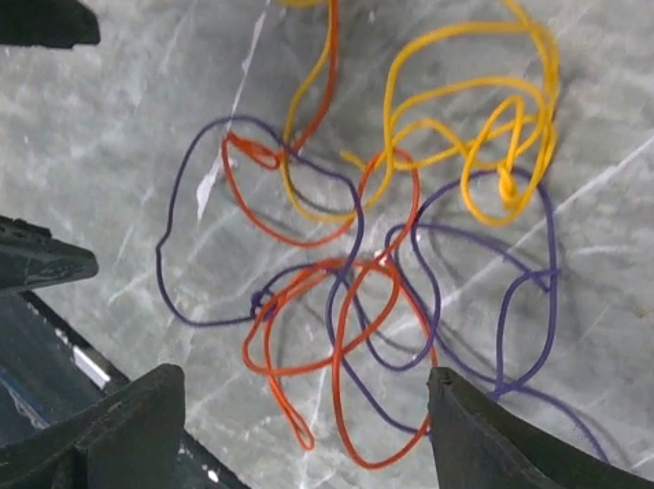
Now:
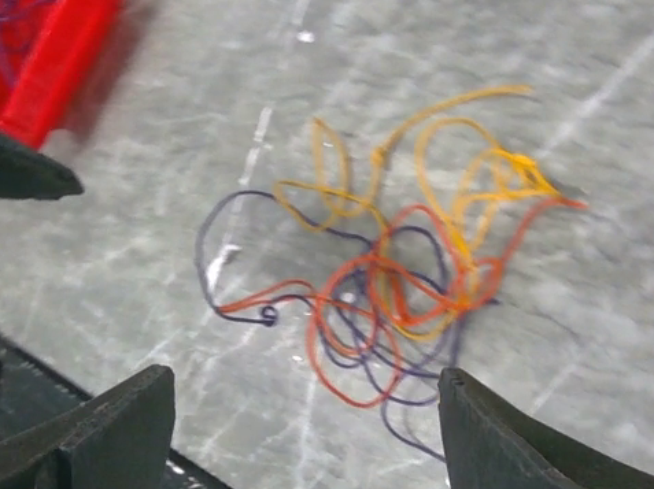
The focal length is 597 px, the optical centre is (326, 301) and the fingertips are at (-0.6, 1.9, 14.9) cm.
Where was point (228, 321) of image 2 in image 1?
[220, 263]
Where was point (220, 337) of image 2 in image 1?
[210, 282]
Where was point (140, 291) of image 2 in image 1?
[114, 204]
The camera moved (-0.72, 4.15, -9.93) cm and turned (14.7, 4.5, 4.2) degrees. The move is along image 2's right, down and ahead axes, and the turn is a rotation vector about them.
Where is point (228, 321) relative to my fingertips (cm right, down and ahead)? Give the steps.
Same point in image 1: (220, 263)
Lens distortion: small
With the camera's turn undone = (220, 263) rotated by (-14.7, -4.5, -4.2) degrees = (171, 428)
Disparity in y = 428 - 321 = 107 px
Pixels from centre = 428 - 301 = 127 px
Depth = (focal length × move down - pixels from centre × move ahead) / disparity = (597 × 4.15 - 127 × (-9.93)) / 107 = (2477.55 - (-1261.11)) / 107 = 3738.66 / 107 = 34.9 cm
Right of the camera = (x - centre x) × depth / focal length = (228 - 326) × 34.9 / 597 = -5.7 cm
Down from the camera = (y - centre y) × depth / focal length = (321 - 301) × 34.9 / 597 = 1.2 cm
From the fingertips = (right, down, depth) - fingertips = (-5.7, 1.2, 34.9) - (-0.6, 1.9, 14.9) = (-5.1, -0.7, 20.0) cm
Between the fingers? no
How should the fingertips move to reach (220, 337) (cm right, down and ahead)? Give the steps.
Same point in image 1: (210, 282)
Lens distortion: small
With the camera's turn undone = (210, 282) rotated by (-14.7, -4.5, -4.2) degrees = (161, 449)
Disparity in y = 449 - 337 = 112 px
Pixels from centre = 449 - 301 = 148 px
Depth = (focal length × move down - pixels from centre × move ahead) / disparity = (597 × 4.15 - 148 × (-9.93)) / 112 = (2477.55 - (-1469.64)) / 112 = 3947.19 / 112 = 35.2 cm
Right of the camera = (x - centre x) × depth / focal length = (220 - 326) × 35.2 / 597 = -6.2 cm
Down from the camera = (y - centre y) × depth / focal length = (337 - 301) × 35.2 / 597 = 2.1 cm
From the fingertips = (right, down, depth) - fingertips = (-6.2, 2.1, 35.2) - (-0.6, 1.9, 14.9) = (-5.6, 0.2, 20.3) cm
Between the fingers? no
